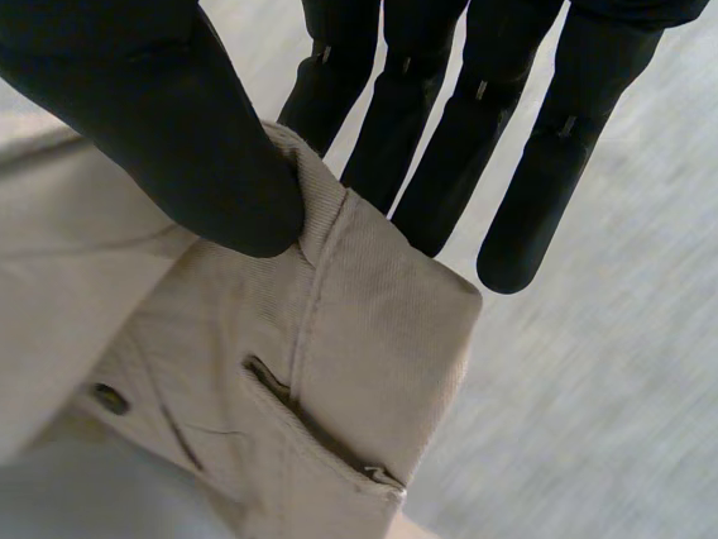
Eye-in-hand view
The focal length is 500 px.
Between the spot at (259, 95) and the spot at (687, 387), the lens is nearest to the spot at (687, 387).
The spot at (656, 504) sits 0.492 metres from the camera.
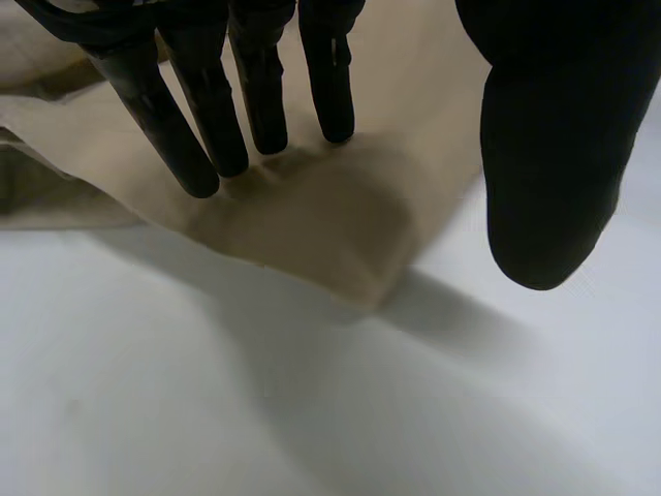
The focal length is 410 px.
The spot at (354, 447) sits 0.152 metres from the camera.
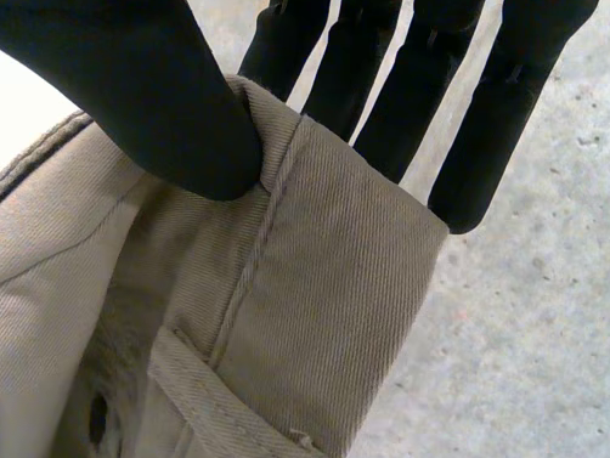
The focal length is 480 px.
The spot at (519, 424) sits 0.593 metres from the camera.
